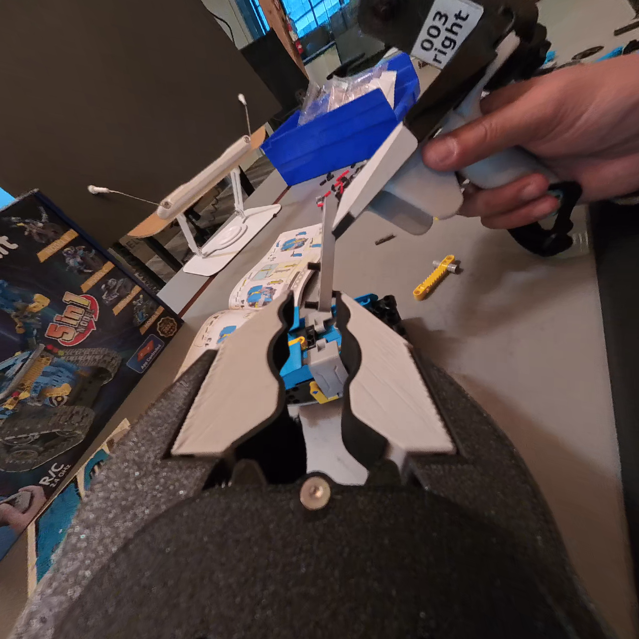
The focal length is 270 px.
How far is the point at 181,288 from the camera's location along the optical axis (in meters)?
0.536

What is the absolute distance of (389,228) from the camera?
1.126 ft

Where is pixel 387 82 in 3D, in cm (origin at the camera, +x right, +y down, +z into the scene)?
(12.4, -43.2, 48.9)

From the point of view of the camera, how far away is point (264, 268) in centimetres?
40.5

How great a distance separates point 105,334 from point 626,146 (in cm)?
49.3

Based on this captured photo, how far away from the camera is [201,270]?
543 mm

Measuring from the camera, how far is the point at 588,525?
4.73 inches

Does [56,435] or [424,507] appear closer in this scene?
[424,507]

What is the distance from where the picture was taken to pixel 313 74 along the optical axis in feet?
14.182

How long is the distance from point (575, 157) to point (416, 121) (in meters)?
0.110

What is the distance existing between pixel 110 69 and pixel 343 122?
361 mm

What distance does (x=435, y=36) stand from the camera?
7.16 inches

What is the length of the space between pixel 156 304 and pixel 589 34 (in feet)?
2.696

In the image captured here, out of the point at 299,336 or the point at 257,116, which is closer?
the point at 299,336

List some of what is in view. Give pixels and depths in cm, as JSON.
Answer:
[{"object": "long grey beam", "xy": [326, 256], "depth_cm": 15.5}, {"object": "white stand", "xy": [212, 256], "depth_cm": 56.4}, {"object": "grey table", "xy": [501, 363], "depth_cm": 18.0}, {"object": "blue bin", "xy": [338, 138], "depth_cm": 51.5}]

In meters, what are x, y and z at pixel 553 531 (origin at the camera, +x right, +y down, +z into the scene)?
(0.044, 0.040, 0.050)

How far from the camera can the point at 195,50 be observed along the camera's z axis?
1.479ft
